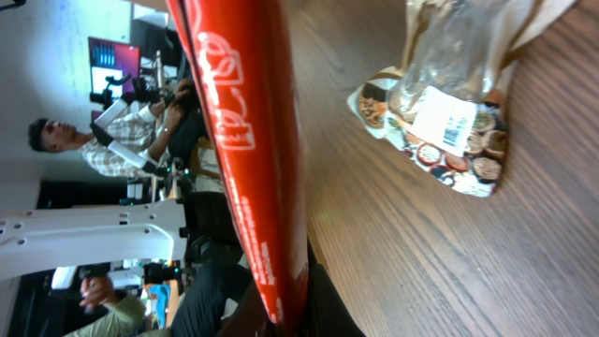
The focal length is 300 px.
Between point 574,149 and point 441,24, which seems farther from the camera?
point 441,24

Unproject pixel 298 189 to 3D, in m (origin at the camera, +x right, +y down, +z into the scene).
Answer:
(0.000, 0.004, 0.058)

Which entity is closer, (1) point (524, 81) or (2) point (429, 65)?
(1) point (524, 81)

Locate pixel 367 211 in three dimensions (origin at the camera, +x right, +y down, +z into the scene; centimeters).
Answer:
(7.8, 4.8, 33.5)

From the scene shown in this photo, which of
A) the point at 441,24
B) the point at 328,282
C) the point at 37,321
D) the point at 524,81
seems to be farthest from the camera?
the point at 37,321

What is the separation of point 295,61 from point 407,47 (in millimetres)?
262

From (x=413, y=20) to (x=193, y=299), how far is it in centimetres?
114.9

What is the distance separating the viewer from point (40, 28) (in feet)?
10.07

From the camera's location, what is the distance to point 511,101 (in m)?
0.21

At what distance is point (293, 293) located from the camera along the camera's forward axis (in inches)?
2.61

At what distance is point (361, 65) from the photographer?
35.2cm

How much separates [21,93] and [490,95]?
4.26 meters

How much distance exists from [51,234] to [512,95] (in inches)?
15.94

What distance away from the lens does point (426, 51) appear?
0.24m

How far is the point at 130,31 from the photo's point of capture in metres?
3.33

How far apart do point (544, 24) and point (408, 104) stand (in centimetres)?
9.6

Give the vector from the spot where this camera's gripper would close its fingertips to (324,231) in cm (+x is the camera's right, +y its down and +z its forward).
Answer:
(3.7, 5.1, 31.1)

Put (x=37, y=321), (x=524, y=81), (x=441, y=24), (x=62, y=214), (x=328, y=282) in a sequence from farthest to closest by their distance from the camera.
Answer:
(x=37, y=321) → (x=62, y=214) → (x=441, y=24) → (x=524, y=81) → (x=328, y=282)

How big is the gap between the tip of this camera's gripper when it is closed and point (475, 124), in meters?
0.18

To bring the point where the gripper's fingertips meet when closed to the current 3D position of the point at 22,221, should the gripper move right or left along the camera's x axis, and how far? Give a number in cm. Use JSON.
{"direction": "left", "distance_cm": 25.4}

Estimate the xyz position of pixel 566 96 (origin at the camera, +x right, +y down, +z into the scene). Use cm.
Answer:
(16.6, -4.3, 18.4)

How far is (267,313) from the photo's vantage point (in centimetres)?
6.5

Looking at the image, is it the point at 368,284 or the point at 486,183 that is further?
the point at 368,284

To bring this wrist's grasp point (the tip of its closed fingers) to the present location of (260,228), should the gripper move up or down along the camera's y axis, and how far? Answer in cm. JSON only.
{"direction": "up", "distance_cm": 2.3}

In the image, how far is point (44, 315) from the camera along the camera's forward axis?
9.389 ft

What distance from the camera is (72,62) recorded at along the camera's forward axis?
323.5 cm

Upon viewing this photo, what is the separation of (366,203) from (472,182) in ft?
0.43
